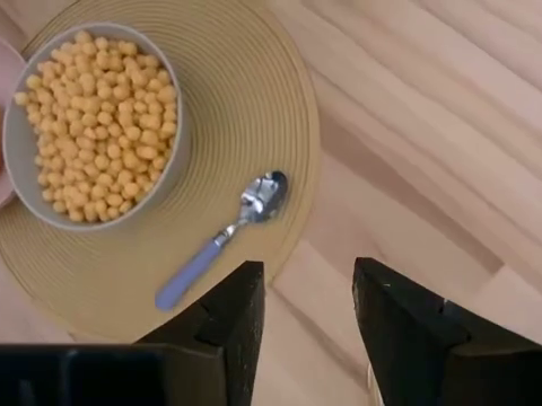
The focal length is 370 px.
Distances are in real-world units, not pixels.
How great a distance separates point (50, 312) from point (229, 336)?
386 millimetres

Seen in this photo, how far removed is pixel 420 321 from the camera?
0.068 m

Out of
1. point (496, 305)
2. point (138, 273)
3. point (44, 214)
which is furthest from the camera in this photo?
point (138, 273)

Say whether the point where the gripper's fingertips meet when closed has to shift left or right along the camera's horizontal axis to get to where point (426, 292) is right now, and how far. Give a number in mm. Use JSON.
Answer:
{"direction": "right", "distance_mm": 22}

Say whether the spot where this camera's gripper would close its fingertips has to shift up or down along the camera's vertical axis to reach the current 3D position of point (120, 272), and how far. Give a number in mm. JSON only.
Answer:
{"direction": "down", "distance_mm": 47}

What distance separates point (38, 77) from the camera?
0.317 meters

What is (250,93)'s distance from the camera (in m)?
0.333

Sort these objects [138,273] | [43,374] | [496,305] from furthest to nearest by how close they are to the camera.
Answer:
1. [138,273]
2. [496,305]
3. [43,374]

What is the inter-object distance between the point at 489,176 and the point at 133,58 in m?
0.298

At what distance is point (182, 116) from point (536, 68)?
0.273 m

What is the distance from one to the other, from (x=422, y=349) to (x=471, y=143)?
26.1cm

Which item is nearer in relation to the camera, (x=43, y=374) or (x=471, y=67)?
(x=43, y=374)

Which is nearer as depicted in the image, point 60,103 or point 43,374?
point 43,374

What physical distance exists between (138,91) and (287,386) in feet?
0.874

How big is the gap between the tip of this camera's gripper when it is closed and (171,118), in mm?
208

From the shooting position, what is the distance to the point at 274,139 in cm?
32.3

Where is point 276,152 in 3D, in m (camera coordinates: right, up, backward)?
(0.004, 0.044, -0.322)

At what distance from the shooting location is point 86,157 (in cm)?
28.5

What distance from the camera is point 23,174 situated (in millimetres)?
321

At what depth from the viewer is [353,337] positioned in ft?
0.962

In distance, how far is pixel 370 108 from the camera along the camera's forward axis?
30.5 cm

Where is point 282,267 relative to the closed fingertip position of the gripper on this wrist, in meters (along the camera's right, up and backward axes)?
(-0.002, -0.036, -0.204)

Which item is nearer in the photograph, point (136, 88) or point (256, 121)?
point (136, 88)

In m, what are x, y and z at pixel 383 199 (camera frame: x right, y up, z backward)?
(0.091, 0.003, -0.297)

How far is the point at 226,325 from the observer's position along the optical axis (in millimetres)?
65

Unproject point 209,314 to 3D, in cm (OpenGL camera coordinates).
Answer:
(-1.2, -2.1, -6.9)

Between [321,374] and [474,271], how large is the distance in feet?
0.480
